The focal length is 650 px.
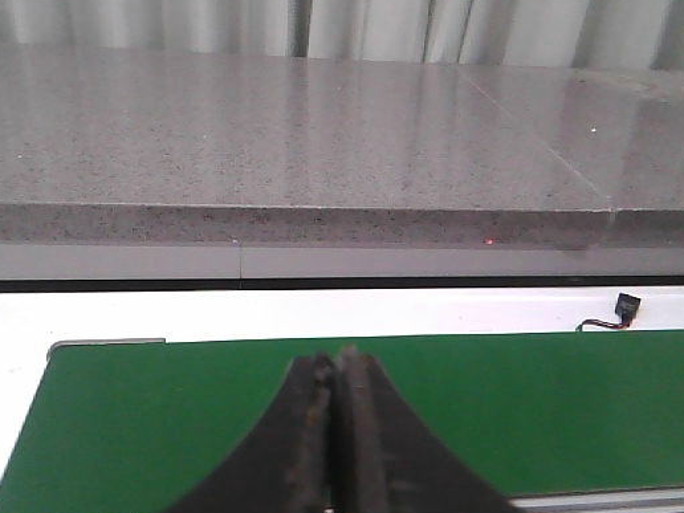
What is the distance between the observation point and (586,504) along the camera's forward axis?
37.5cm

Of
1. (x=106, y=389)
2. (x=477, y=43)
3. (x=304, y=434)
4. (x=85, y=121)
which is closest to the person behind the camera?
(x=304, y=434)

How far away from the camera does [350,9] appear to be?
1173mm

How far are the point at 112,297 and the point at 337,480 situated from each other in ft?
1.89

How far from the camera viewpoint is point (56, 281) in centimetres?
63.7

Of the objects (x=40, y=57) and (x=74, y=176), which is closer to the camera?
(x=74, y=176)

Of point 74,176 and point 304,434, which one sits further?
point 74,176

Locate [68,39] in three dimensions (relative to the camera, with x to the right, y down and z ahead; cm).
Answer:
(-48.3, -38.4, 114.5)

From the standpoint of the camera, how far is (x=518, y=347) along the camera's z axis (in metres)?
0.49

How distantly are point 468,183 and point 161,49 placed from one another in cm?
70.6

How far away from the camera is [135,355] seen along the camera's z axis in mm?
452

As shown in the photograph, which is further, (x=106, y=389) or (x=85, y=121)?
(x=85, y=121)

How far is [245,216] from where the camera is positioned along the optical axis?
614 mm

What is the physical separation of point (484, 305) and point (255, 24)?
2.455 ft

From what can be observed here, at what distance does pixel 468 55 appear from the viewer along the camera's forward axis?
4.043 feet

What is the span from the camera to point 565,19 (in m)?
1.23

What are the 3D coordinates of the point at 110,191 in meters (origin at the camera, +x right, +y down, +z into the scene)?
(-0.219, -0.062, 0.615)

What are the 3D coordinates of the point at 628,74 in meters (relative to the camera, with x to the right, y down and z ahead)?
(0.538, -0.341, 1.233)

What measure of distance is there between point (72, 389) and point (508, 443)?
277 mm

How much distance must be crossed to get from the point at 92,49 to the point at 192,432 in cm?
91.3

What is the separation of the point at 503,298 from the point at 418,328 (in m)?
0.11

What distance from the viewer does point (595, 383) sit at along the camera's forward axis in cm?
45.9

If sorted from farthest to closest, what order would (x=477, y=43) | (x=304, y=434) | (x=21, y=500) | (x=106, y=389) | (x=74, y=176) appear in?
(x=477, y=43)
(x=74, y=176)
(x=106, y=389)
(x=21, y=500)
(x=304, y=434)
